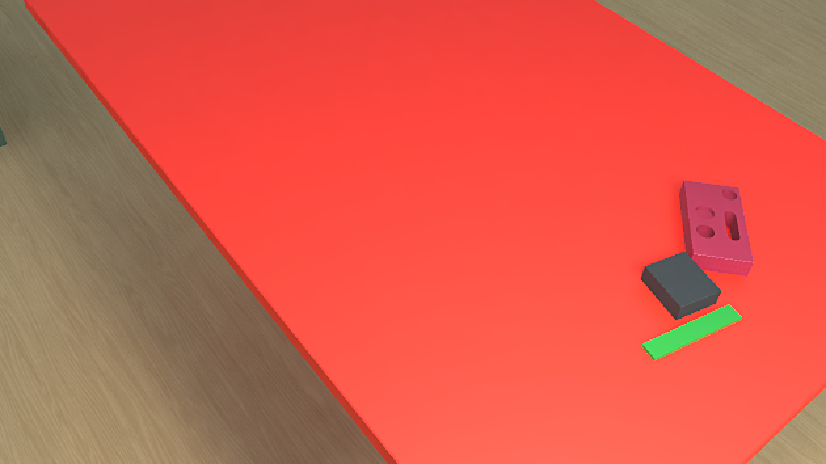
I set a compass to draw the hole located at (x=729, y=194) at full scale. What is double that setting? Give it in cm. ~2.3 cm
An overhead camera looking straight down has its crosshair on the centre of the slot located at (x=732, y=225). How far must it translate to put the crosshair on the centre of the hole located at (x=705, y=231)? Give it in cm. ~4.4 cm
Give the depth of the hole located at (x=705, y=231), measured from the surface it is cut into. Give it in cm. ~1.4 cm
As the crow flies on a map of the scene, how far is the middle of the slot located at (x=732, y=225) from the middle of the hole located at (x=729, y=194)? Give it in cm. ~6.6 cm
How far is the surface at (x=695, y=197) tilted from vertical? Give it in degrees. ~90°
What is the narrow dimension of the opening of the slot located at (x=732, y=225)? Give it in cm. ~1.7 cm
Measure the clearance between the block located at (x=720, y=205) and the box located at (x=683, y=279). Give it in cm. ~0.6 cm
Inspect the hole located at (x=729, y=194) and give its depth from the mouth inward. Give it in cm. ~0.9 cm
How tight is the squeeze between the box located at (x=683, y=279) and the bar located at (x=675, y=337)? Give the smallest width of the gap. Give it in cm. ~1.0 cm
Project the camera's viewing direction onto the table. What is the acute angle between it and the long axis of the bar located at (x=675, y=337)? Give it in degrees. ~61°
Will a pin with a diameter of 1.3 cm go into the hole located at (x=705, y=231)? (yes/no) Yes
